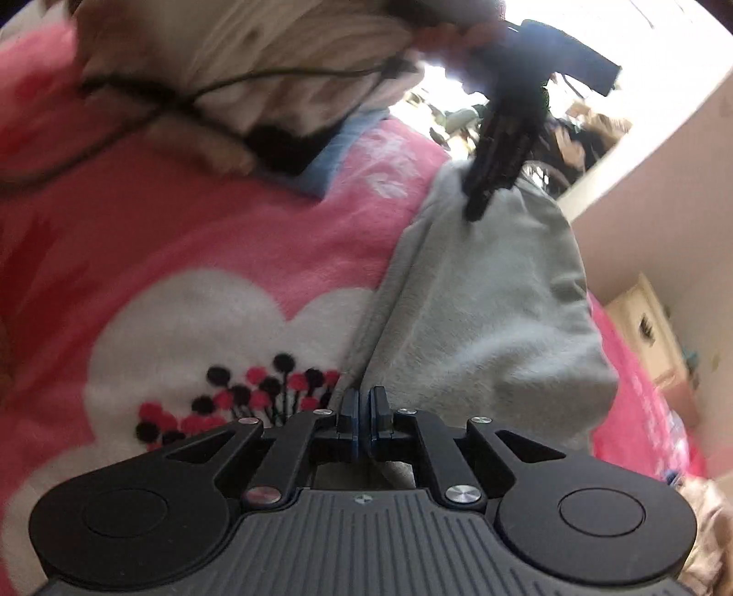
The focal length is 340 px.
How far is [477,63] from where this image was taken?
0.201m

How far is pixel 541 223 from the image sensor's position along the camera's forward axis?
391mm

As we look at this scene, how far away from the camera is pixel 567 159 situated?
4.443 feet

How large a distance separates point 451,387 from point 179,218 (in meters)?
0.187

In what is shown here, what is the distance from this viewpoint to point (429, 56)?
0.214 metres

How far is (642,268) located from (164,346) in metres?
1.702

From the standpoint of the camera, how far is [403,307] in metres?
0.211

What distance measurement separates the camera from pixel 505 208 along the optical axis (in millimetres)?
369

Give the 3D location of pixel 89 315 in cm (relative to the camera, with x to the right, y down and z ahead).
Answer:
(-12.8, 0.0, 12.1)

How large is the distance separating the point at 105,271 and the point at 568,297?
40.6 cm

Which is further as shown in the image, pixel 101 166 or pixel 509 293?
pixel 509 293

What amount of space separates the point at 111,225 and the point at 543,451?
212mm

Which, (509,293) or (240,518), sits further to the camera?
(509,293)

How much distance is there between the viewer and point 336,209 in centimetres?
23.9

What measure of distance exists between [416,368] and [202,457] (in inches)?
5.58

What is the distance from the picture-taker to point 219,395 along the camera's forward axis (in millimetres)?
140

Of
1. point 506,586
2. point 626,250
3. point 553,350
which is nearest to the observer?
point 506,586

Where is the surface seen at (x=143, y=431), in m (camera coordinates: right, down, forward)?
(-0.093, 0.048, 0.115)

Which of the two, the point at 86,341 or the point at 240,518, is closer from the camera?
the point at 240,518

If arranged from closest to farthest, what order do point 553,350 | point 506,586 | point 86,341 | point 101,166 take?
point 506,586, point 86,341, point 101,166, point 553,350

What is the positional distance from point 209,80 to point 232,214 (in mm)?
83

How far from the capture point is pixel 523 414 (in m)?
0.216

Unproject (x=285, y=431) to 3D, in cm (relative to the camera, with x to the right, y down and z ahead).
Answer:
(-2.1, 3.0, 8.3)
